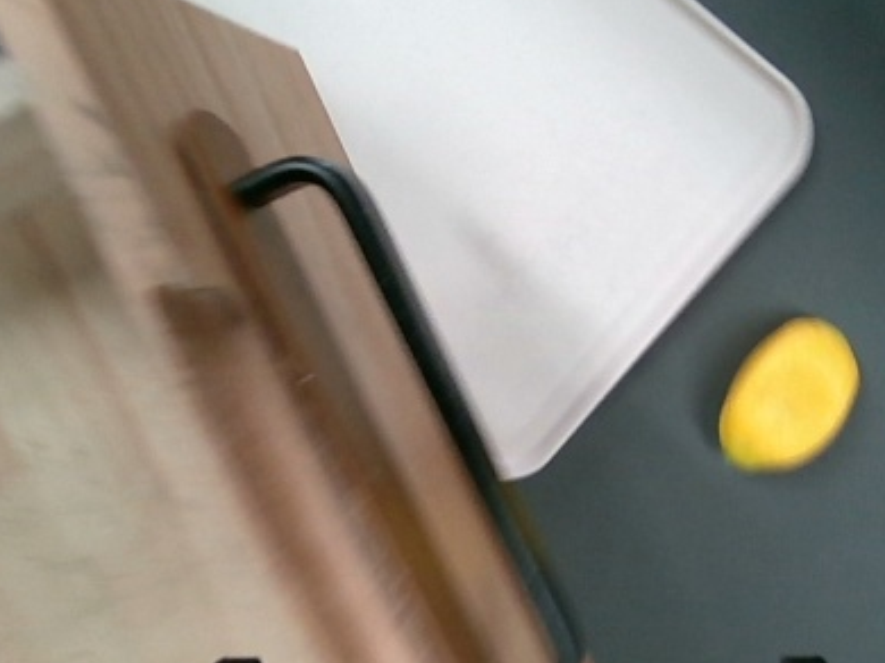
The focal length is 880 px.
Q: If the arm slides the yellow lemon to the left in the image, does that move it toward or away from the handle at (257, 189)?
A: toward
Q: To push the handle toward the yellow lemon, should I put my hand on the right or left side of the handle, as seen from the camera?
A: left
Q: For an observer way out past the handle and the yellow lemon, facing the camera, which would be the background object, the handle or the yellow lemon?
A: the handle
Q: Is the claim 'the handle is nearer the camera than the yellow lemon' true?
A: yes
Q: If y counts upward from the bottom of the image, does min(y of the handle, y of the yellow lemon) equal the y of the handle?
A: no
